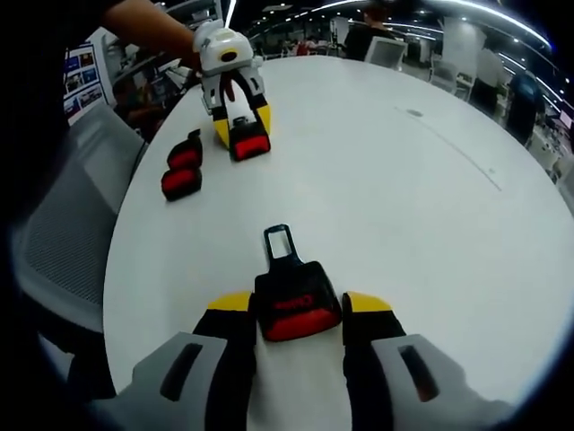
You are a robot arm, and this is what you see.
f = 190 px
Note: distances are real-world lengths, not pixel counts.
<question>Please determine how far apart the point at (289,174) and the point at (354,153) are.</question>
<answer>93 millimeters</answer>
<question>Which sits closer to the camera, the point at (163,270) or the point at (343,83), in this frame?</question>
<answer>the point at (163,270)</answer>
<question>Guess how far the point at (289,174) is from the lens.</question>
<answer>213 millimeters</answer>
<question>Roughly how far is the point at (163,270) from the point at (343,83) in the actual scene?</question>
<answer>643 millimeters</answer>
